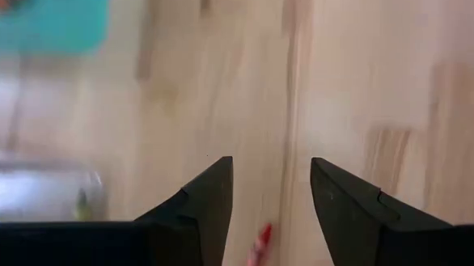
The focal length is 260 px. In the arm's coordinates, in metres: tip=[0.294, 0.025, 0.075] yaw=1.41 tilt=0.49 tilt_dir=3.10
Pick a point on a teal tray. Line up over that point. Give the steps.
Teal tray: pixel (57, 23)
Going straight down, the gripper lands at: (270, 164)
Offset right in the image ~ -0.169 m
Offset up in the image ~ 0.112 m
Image right, in the arm's axes = (cos(yaw), sin(yaw)) = (cos(1.41), sin(1.41)) = (0.160, 0.987)
Image up, in the arm's axes = (-sin(yaw), cos(yaw)) = (-0.987, 0.160)
Move = offset right * image right + offset up * image up = -0.169 * (0.160, 0.987) + 0.112 * (-0.987, 0.160) = (-0.138, -0.149) m
Goal = tip + move = (0.294, 0.025) + (-0.138, -0.149) = (0.156, -0.124) m
Distance to move = sqrt((-0.138)**2 + (-0.149)**2) = 0.203 m
Lined up to begin with (within 0.02 m)? 0.203 >= 0.02, so no
